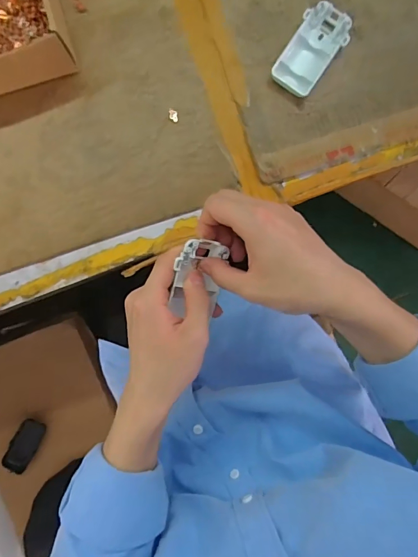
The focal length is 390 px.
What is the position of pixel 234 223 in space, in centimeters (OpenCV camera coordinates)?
(1.9, -4.1, 29.4)

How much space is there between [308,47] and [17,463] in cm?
87.7

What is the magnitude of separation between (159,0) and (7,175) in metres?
0.24

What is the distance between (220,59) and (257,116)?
7.0cm

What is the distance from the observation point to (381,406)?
37.6 centimetres

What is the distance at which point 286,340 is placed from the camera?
19.56 inches

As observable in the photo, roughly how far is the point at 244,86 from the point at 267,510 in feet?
1.32

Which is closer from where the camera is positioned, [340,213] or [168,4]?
[168,4]

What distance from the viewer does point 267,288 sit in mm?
293

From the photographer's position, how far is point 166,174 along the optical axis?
0.41 metres

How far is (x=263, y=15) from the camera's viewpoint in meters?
0.41

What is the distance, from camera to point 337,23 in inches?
15.79

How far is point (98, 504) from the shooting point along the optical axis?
334 millimetres

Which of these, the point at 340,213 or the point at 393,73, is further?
the point at 340,213

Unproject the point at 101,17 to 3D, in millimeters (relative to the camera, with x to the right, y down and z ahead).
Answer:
(-113, -275, 407)

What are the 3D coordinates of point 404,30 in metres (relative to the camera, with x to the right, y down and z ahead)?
(0.207, -0.263, 0.408)

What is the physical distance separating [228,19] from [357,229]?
0.96 meters

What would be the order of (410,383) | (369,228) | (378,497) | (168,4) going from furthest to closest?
1. (369,228)
2. (168,4)
3. (410,383)
4. (378,497)

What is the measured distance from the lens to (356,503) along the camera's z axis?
0.30m

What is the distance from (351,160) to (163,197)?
20.5 centimetres

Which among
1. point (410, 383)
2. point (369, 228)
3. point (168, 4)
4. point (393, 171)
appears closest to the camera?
point (410, 383)

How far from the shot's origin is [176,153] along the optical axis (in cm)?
41.2

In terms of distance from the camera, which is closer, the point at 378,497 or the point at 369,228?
the point at 378,497
